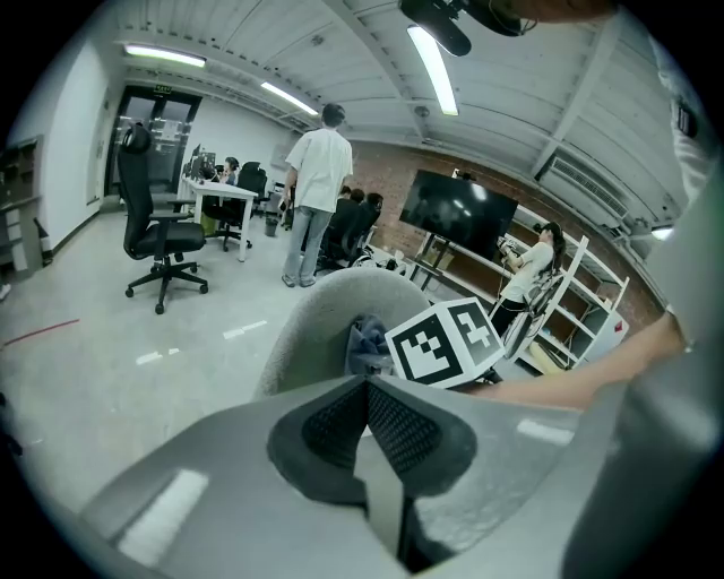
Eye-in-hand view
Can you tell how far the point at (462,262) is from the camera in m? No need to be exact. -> 2.5 m
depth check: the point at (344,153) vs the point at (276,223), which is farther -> the point at (276,223)
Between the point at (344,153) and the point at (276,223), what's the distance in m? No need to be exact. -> 1.9 m
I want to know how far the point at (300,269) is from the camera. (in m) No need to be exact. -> 1.7 m
